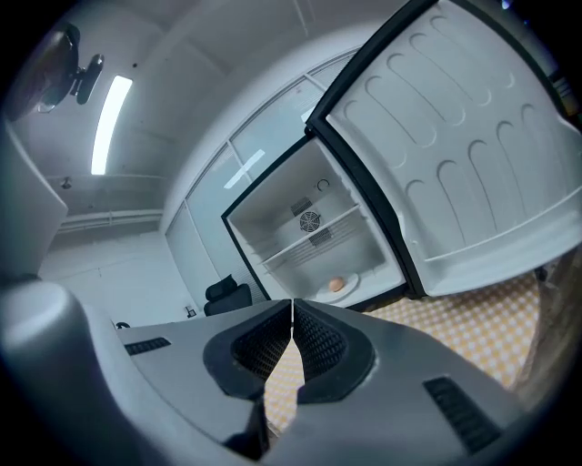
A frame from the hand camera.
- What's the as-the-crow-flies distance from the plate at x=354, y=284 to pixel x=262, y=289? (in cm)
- approximately 29.2 cm
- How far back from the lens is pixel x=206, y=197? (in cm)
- approximately 153.5 cm
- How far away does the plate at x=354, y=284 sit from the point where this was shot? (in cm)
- approximately 38.2 cm
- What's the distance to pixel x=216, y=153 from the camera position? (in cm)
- approximately 139.3 cm
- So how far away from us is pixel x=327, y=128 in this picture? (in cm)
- approximately 23.0 cm
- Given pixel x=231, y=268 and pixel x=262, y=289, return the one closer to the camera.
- pixel x=262, y=289
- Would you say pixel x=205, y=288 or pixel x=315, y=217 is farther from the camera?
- pixel x=205, y=288
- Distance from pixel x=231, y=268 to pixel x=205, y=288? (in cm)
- approximately 79.3 cm
